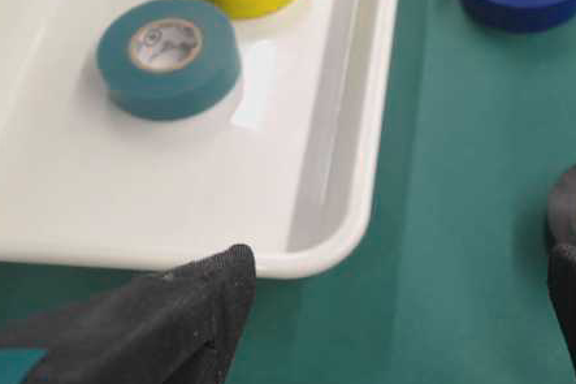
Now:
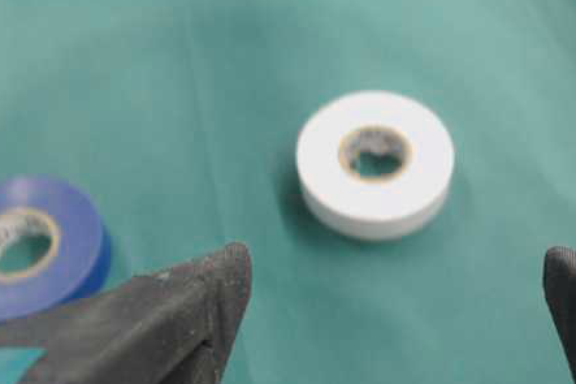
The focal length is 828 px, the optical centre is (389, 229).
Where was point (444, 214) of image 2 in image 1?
out of view
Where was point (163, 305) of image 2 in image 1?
on the gripper
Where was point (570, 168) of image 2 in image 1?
out of view
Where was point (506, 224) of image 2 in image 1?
out of view
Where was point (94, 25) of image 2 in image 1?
out of view
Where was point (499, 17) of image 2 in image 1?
out of view
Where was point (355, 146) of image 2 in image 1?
out of view
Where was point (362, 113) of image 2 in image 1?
out of view
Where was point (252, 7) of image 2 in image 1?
out of view
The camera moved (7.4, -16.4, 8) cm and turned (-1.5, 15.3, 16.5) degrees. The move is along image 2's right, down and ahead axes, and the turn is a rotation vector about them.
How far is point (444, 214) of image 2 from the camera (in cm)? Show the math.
In image 1: out of view, so can't triangulate
Depth by eye ≈ 41.2 cm
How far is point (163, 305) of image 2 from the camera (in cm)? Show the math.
In image 1: it moves with the camera, so can't triangulate
Depth by eye ≈ 12.0 cm
